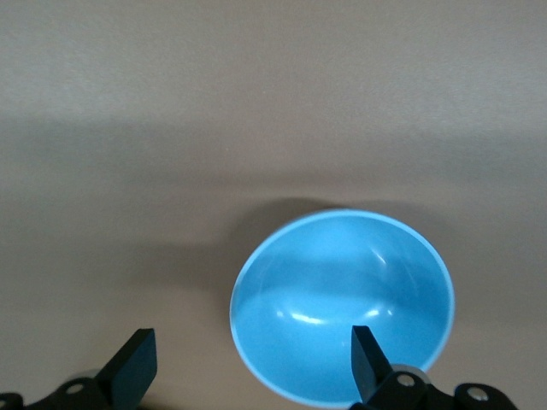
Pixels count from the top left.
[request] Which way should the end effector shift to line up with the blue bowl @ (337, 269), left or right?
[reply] right
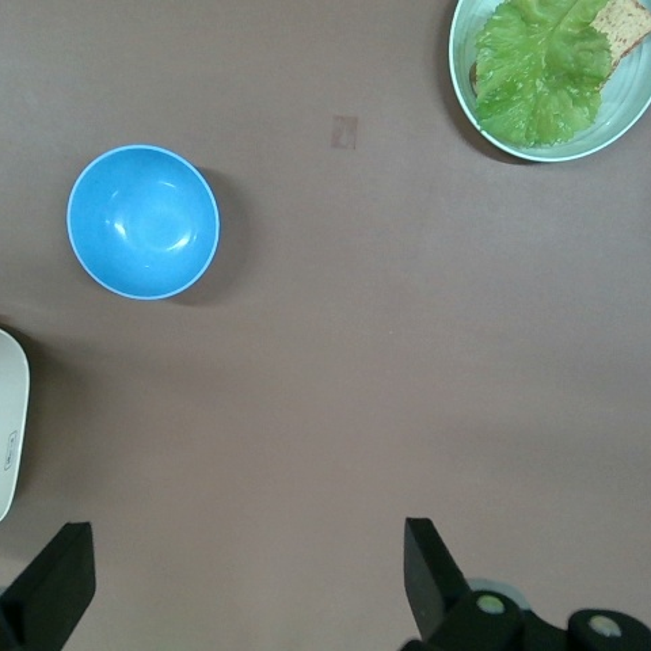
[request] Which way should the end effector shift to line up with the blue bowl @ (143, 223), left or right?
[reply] left
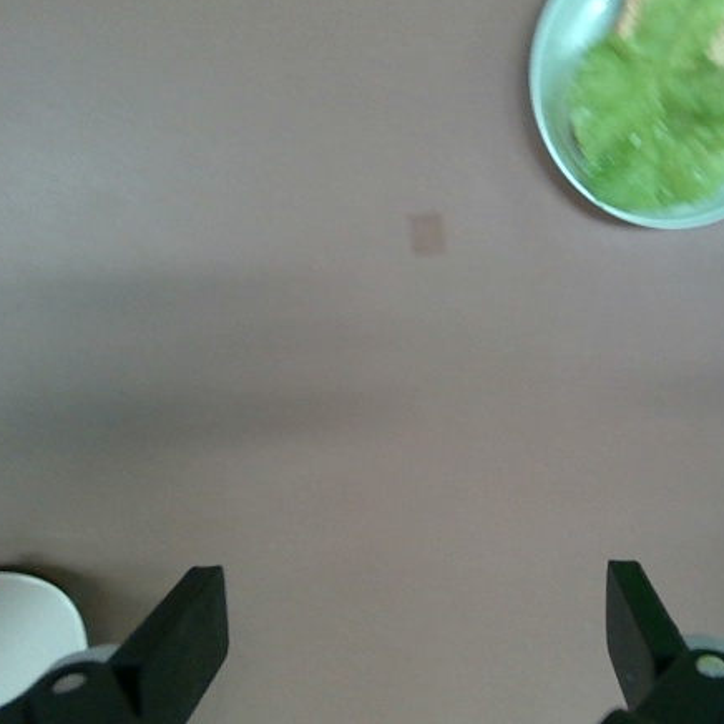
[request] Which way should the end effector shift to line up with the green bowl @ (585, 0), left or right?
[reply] right
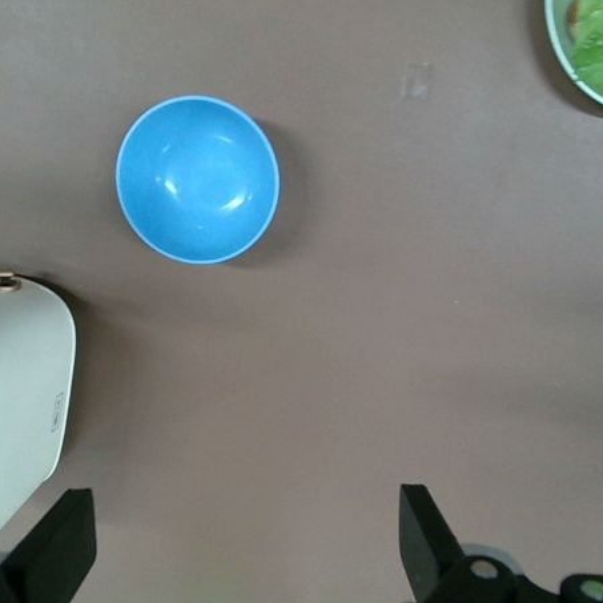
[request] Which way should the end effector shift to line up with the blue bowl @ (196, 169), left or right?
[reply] left
